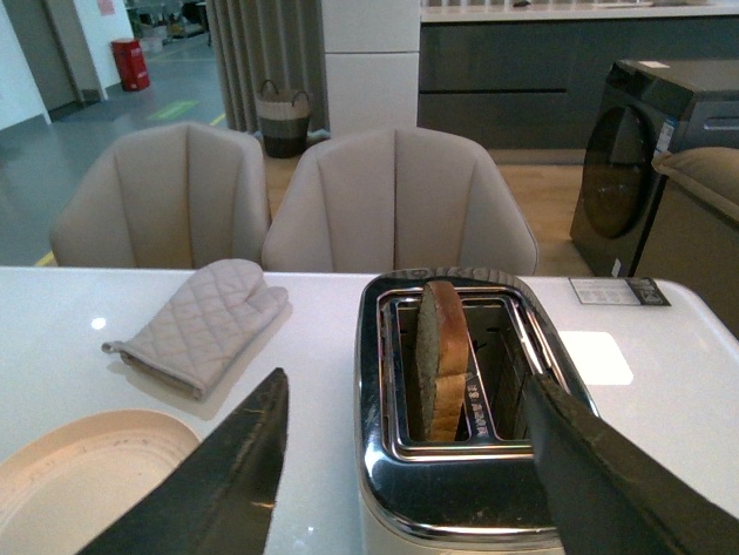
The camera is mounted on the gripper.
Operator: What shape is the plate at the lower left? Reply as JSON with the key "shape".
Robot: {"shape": "round"}
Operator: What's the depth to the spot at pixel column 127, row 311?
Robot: Approx. 698 millimetres
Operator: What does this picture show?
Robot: A shiny toaster with a slice of bread sticking out sits on a white table beside an oven mitt and a plate, with two beige chairs behind it and dark gripper fingers in the foreground.
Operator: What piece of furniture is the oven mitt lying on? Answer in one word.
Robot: Table
